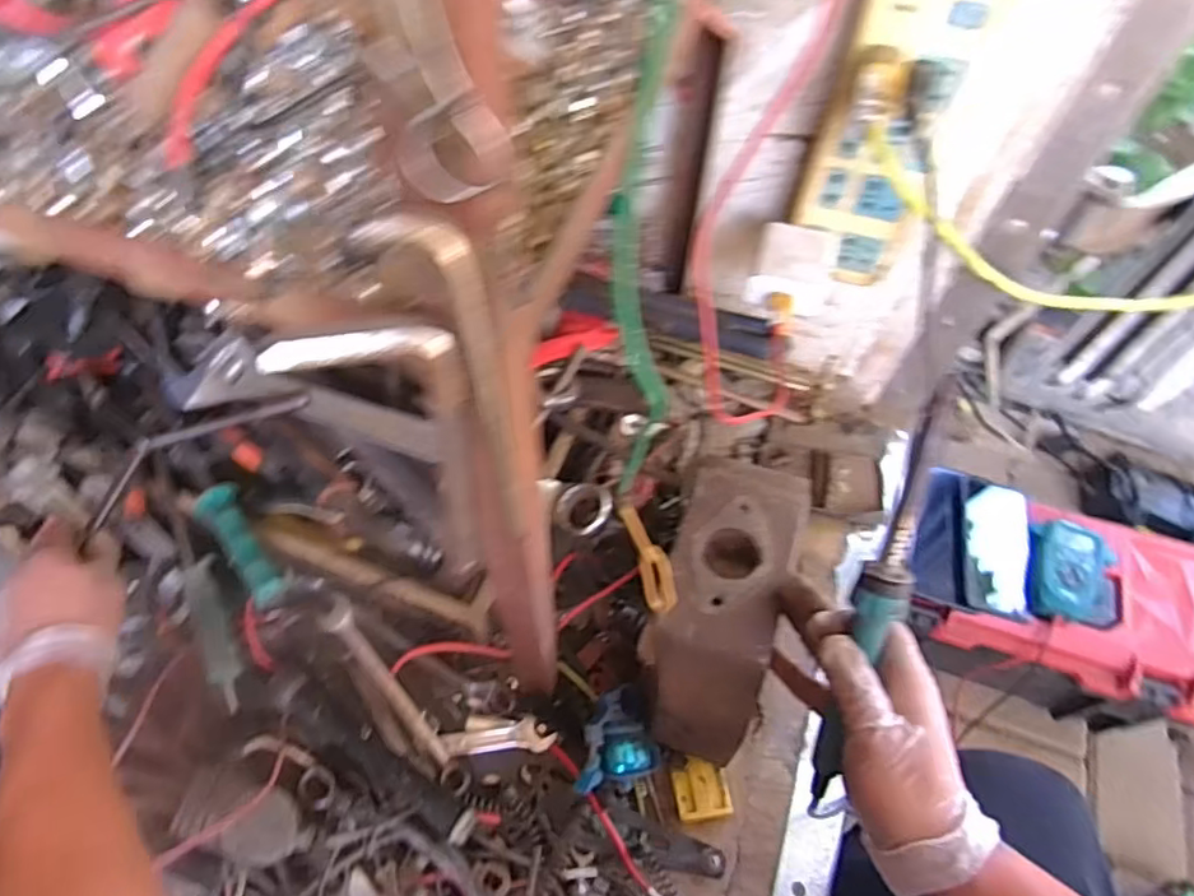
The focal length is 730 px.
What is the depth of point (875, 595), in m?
0.388
